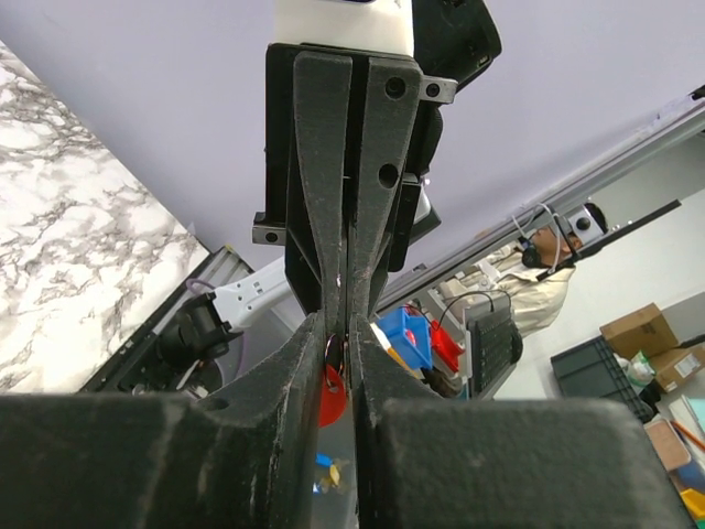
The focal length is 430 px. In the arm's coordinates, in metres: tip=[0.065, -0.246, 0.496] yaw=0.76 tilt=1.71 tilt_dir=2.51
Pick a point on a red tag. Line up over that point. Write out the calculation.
Red tag: at (334, 399)
Where the gripper would land: left of the picture
Error right in the picture ≈ 0.013 m
Error up in the picture ≈ -0.019 m
Picture right, in the arm's axes = (cos(yaw), sin(yaw)) = (cos(0.76), sin(0.76)) = (0.725, 0.689)
Picture up, in the arm's axes = (-sin(yaw), cos(yaw)) = (-0.689, 0.725)
Move = error right × picture right + error up × picture up = 0.013 × (0.725, 0.689) + (-0.019) × (-0.689, 0.725) = (0.023, -0.005) m
Goal = tip + move = (0.065, -0.246) + (0.023, -0.005) = (0.088, -0.251) m
Distance to move = √(0.023² + (-0.005)²) = 0.024 m
Lined up before moving (within 0.02 m)? 0.024 ≥ 0.02, so no
